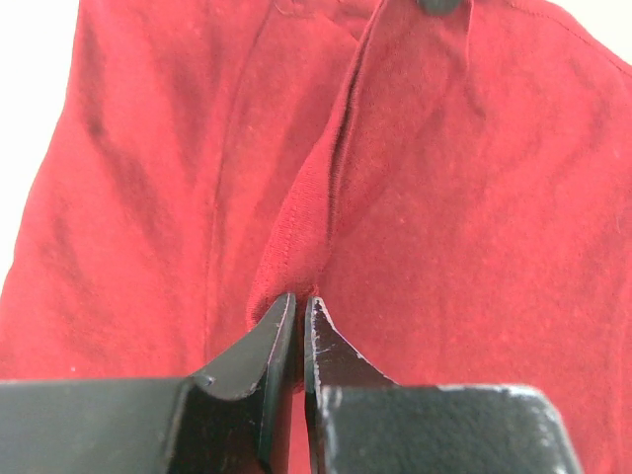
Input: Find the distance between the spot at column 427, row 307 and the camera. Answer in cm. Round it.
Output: 20 cm
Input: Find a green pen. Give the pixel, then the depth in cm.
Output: green pen not visible
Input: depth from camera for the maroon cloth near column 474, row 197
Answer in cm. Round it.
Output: 21 cm
